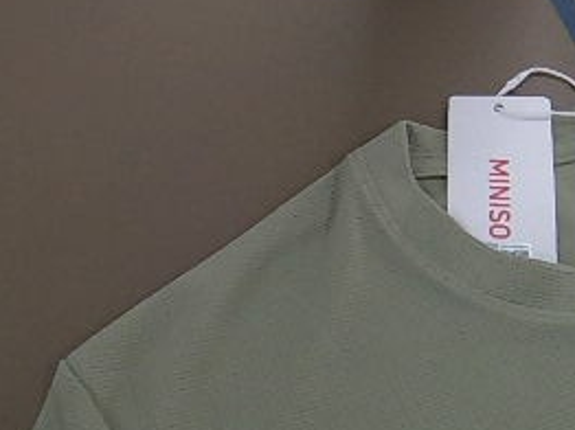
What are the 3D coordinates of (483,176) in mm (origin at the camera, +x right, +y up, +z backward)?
(77, 15, -411)

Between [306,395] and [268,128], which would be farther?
[268,128]

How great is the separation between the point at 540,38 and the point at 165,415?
23.1 cm

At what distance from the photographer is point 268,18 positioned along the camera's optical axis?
465 millimetres

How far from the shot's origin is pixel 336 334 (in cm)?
37.7

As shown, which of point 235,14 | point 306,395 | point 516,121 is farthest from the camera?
point 235,14

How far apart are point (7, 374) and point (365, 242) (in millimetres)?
146

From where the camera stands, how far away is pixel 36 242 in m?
0.404

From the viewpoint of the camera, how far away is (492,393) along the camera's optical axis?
36.2cm

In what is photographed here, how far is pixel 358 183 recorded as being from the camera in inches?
16.15

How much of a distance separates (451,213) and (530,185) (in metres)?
0.034

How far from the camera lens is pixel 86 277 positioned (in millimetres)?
395

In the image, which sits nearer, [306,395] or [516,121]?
[306,395]

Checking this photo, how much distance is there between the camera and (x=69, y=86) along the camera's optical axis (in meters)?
0.448

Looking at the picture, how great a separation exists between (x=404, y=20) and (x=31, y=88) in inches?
6.66

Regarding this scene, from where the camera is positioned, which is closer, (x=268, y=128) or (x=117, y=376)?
(x=117, y=376)

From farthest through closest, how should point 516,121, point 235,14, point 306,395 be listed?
point 235,14 > point 516,121 > point 306,395

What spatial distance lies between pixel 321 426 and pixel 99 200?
0.437ft

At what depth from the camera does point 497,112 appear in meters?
0.428

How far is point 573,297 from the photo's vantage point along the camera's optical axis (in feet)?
1.252

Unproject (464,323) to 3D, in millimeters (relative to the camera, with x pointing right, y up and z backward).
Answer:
(64, -40, -377)

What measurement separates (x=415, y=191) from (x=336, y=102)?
58mm

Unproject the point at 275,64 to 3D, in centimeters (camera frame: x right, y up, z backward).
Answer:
(-0.6, 6.6, -45.0)
